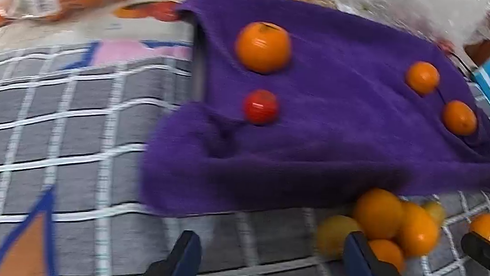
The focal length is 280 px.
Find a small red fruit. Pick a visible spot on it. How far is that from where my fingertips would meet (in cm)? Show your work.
Where the fingertips would meet: at (272, 237), depth ~ 13.1 cm
Small red fruit: at (261, 103), depth ~ 17.9 cm
Forward = object depth - fingertip depth = 17.9 - 13.1 = 4.8 cm
Right of the fingertips ~ -0.7 cm
Down from the fingertips ~ -7.5 cm
Straight-line distance = sqrt(forward**2 + right**2 + down**2) = sqrt(4.8**2 + (-0.7)**2 + (-7.5)**2) = 8.9 cm
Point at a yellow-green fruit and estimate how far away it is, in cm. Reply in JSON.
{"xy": [331, 235], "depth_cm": 14.9}
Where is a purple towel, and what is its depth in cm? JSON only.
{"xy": [351, 130], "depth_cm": 21.4}
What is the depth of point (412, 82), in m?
0.27
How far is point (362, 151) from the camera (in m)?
0.21
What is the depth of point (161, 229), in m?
0.14
